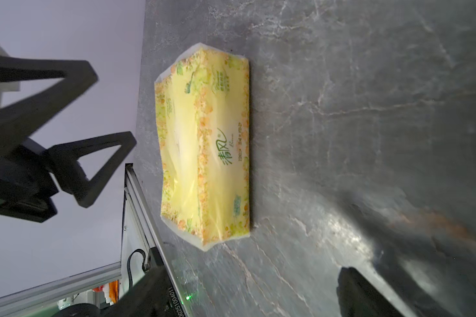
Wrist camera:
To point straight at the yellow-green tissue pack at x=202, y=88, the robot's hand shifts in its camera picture up.
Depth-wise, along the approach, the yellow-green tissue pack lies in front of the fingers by 3.0 inches.
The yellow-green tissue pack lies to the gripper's left.
